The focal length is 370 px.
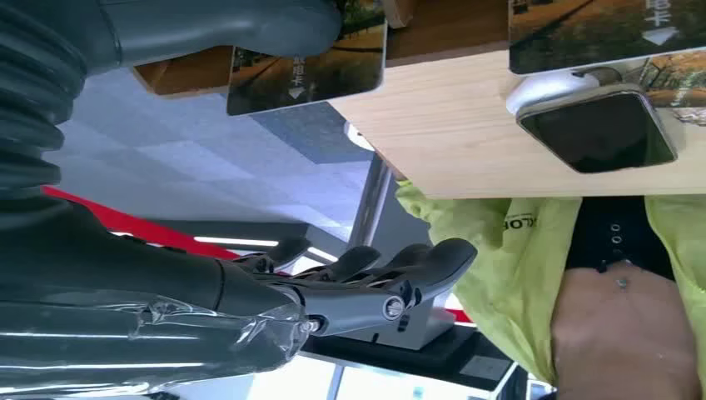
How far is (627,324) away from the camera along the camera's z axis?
438 mm

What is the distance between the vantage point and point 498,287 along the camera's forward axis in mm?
551

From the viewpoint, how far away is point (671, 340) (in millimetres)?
420
